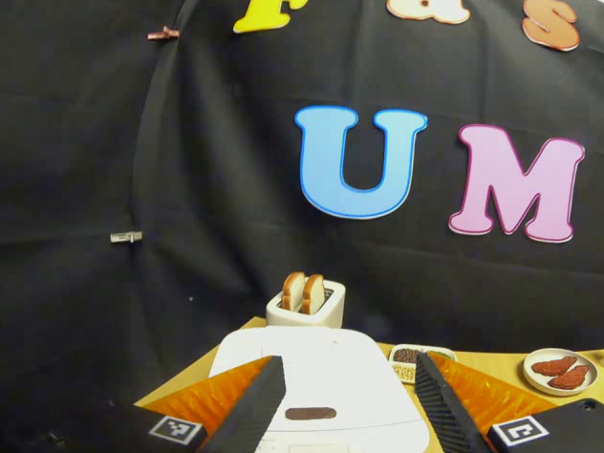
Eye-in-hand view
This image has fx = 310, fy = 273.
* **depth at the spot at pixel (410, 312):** 74.8 centimetres
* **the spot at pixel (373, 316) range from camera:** 78.5 centimetres
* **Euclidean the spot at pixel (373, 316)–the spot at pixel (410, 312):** 10.3 centimetres
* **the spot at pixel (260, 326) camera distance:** 81.8 centimetres
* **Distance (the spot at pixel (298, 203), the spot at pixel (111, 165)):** 57.8 centimetres
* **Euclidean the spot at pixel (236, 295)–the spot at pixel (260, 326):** 14.0 centimetres
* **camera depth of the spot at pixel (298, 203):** 80.0 centimetres
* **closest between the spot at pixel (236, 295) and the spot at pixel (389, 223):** the spot at pixel (389, 223)
